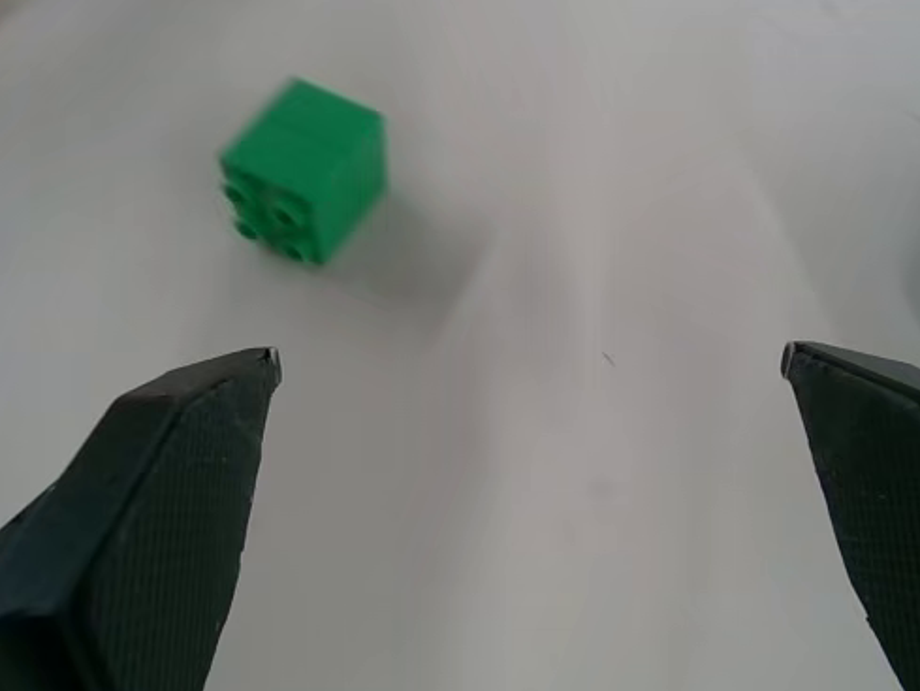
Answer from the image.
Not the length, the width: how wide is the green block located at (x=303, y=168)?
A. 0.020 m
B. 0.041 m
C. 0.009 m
B. 0.041 m
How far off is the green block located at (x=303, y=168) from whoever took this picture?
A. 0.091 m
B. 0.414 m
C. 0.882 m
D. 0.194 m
D. 0.194 m
